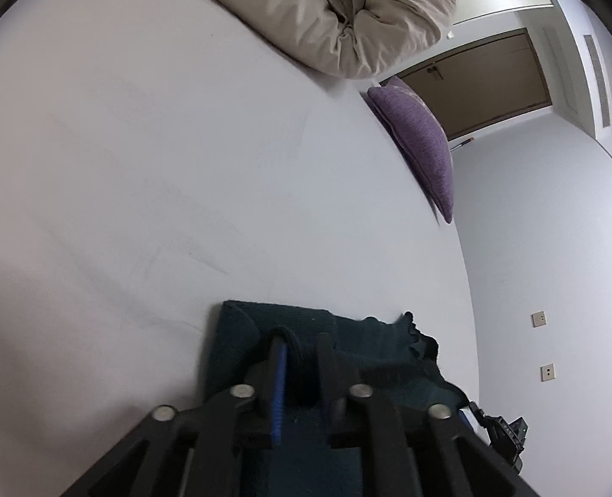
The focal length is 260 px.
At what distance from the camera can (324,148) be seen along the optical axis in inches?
10.22

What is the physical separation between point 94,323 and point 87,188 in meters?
0.06

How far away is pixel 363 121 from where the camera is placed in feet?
1.43

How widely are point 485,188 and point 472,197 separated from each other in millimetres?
165

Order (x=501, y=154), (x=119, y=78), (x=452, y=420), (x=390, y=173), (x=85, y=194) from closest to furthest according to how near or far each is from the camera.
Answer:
1. (x=452, y=420)
2. (x=85, y=194)
3. (x=119, y=78)
4. (x=390, y=173)
5. (x=501, y=154)

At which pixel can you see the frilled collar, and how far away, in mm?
[408, 325], 264 mm

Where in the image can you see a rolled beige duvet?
[340,20]

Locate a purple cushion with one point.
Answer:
[418,134]

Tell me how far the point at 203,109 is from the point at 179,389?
16.5 centimetres

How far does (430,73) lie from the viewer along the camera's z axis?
1.71 metres

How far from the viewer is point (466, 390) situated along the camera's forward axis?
1.544ft

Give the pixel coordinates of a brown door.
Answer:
(489,76)

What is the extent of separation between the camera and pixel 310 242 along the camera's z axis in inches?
7.43

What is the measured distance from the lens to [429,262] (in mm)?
458

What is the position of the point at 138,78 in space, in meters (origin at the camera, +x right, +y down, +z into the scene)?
(-0.103, -0.110, 0.111)

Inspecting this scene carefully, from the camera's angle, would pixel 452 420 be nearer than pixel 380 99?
Yes

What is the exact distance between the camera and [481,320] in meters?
1.33

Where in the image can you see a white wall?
(554, 254)

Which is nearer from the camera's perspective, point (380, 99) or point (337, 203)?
point (337, 203)

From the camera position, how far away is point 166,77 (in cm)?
12.8

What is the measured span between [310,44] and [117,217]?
321mm

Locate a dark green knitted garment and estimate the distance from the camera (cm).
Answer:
(366, 340), 19.1 cm

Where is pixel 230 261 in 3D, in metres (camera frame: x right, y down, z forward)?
(-0.039, 0.006, 0.131)
